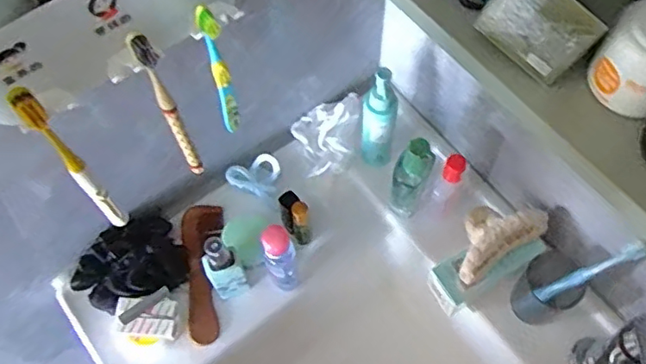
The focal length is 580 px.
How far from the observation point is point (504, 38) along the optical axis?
374 millimetres

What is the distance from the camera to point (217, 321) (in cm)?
65.7

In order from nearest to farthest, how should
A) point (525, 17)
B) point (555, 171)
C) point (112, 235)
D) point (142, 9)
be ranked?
point (525, 17) < point (142, 9) < point (555, 171) < point (112, 235)

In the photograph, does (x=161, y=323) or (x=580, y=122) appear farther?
(x=161, y=323)

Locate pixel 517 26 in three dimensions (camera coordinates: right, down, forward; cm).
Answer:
(12.5, -10.0, 36.2)

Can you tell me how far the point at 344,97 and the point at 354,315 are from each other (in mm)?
284

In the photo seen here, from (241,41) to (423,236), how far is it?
31.4cm

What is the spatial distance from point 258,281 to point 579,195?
37.1 cm

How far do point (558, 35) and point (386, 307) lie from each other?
0.465 meters

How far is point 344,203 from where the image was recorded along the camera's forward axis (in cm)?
72.7

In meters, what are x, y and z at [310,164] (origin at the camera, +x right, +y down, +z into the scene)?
(-0.015, -0.022, 0.724)

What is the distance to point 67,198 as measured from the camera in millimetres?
582

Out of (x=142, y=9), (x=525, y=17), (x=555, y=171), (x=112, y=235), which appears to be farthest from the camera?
(x=112, y=235)

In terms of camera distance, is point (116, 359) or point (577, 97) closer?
point (577, 97)

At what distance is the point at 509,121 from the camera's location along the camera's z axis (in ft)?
1.990

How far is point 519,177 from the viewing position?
659 millimetres

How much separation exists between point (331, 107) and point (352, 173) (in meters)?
0.094

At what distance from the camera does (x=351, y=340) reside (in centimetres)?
72.3

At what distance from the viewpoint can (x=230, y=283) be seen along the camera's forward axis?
633 mm

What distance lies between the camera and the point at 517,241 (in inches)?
24.44

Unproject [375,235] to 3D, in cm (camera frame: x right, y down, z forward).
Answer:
(6.8, 6.9, 73.1)

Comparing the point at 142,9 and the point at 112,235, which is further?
the point at 112,235

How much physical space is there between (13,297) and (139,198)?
0.174 metres
